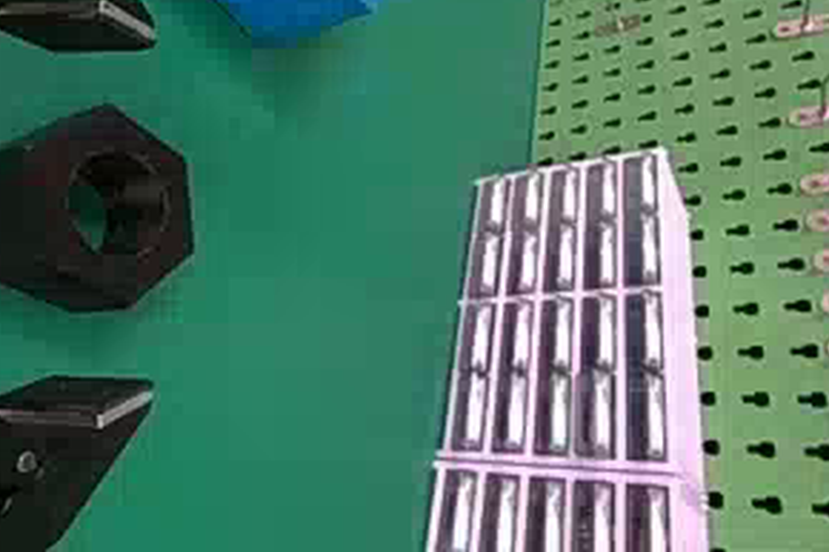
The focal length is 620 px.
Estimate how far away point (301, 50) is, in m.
0.50
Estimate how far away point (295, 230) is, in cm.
46.6
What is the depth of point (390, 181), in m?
0.59
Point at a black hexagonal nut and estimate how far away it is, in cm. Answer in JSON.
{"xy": [32, 207], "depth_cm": 25.3}
